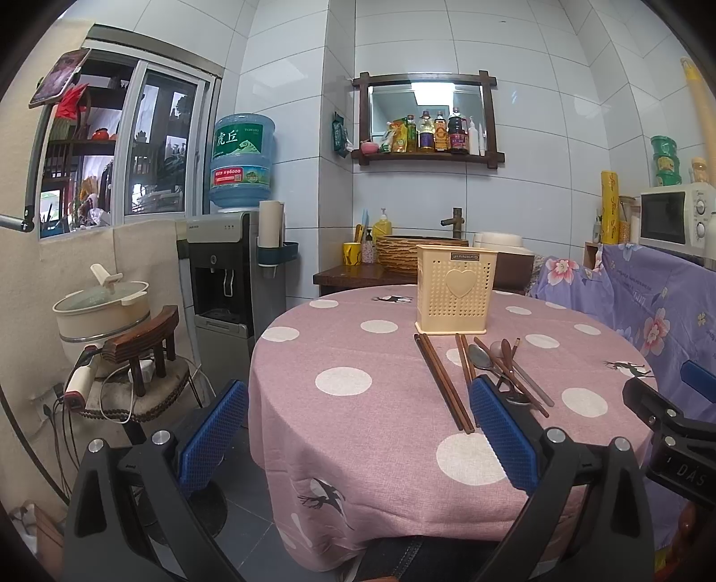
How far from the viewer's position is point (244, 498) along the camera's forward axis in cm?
75.2

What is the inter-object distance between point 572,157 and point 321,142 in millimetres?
1284

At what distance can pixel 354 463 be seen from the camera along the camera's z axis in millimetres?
204

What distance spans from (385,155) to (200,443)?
138.4 cm

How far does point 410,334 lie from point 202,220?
0.88 meters

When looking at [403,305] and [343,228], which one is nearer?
[403,305]

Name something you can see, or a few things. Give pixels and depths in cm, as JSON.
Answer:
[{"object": "cream slotted holder", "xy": [455, 289], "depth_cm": 45.7}, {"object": "wooden chopsticks", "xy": [443, 381], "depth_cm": 32.4}]

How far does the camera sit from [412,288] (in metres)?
0.82

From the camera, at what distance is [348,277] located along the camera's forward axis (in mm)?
1023

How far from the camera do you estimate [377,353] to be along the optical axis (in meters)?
0.41

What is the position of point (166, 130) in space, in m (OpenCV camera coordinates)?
(-0.843, -0.747, 0.805)

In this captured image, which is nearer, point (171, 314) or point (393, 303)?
point (171, 314)

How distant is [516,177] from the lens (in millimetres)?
1115

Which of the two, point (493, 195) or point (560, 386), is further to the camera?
point (493, 195)

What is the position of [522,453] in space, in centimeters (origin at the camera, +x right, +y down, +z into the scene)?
(4.9, 4.6, 6.2)

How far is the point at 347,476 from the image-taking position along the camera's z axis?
0.19 meters

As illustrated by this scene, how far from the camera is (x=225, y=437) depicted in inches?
3.28

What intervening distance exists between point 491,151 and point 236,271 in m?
1.26
